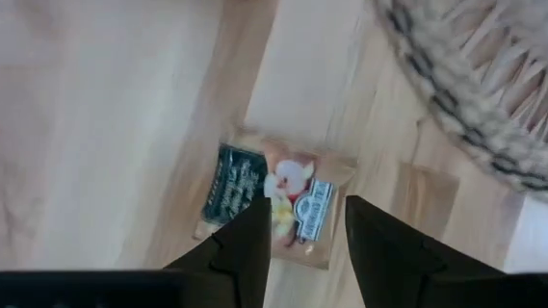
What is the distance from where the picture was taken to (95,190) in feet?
0.517

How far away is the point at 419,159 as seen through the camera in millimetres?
172

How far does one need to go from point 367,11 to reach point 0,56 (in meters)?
0.182

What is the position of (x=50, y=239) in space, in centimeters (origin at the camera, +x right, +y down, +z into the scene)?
(-11.2, 4.3, 15.7)

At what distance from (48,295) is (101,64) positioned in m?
0.146

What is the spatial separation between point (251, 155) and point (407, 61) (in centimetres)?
9.7

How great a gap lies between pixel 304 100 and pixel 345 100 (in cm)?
2.2

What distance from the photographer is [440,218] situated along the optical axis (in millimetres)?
175

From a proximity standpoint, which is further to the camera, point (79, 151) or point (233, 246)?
point (79, 151)

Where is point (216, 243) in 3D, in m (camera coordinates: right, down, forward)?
(-0.013, 0.020, 0.072)

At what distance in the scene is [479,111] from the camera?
169mm

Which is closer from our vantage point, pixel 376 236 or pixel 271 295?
pixel 376 236

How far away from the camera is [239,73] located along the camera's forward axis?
161 millimetres

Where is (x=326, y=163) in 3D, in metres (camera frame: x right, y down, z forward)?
(0.028, 0.005, 0.166)

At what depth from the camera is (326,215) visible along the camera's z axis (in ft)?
0.551

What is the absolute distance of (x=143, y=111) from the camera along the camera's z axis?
158mm

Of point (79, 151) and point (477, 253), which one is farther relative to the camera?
point (477, 253)

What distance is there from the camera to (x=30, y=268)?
157 millimetres

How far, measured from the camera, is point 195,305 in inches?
1.54

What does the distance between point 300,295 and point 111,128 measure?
0.132 meters

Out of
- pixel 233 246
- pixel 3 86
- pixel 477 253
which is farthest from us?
pixel 477 253

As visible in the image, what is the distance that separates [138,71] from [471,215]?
0.198 meters

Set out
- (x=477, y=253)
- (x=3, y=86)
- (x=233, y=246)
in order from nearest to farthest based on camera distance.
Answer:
(x=233, y=246) → (x=3, y=86) → (x=477, y=253)
